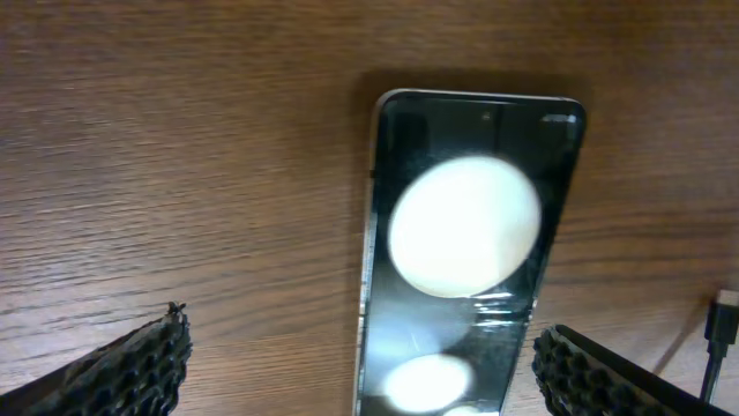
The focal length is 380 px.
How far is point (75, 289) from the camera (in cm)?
13.4
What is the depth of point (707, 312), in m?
0.183
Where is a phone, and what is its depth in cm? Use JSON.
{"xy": [476, 150], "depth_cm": 12.9}
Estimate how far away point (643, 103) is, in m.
0.137
